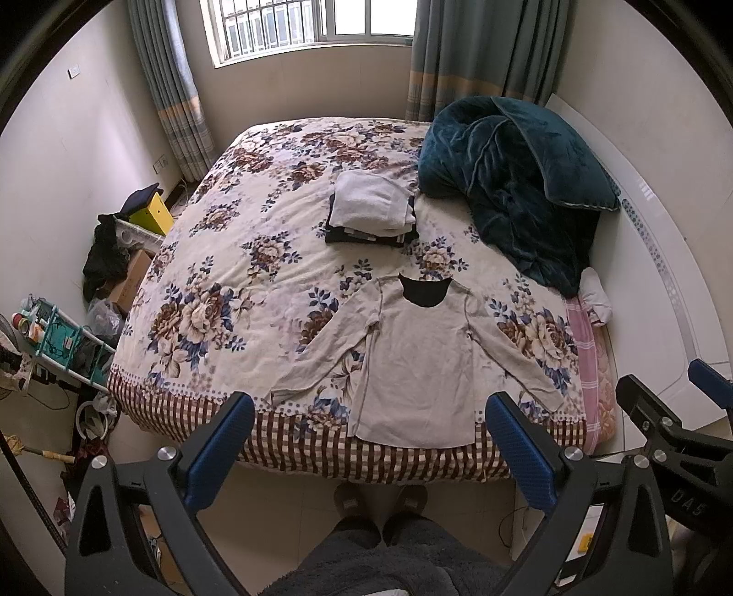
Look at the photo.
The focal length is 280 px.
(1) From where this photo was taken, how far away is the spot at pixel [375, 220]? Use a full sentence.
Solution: The camera is separated from the spot at pixel [375, 220] by 578mm.
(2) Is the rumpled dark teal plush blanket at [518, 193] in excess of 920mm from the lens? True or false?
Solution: false
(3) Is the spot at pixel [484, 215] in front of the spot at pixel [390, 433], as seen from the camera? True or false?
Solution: false
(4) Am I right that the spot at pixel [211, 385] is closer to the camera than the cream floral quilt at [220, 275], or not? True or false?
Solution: true
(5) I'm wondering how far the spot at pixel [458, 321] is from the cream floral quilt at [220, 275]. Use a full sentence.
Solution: In the real scene, the cream floral quilt at [220, 275] and the spot at pixel [458, 321] are separated by 540mm, point to point.
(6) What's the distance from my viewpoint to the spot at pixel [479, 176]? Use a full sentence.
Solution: The spot at pixel [479, 176] has a depth from the camera of 623mm.
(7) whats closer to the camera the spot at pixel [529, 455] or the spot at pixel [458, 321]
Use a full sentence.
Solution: Between the spot at pixel [458, 321] and the spot at pixel [529, 455], the nearer to the camera turns out to be the spot at pixel [529, 455].
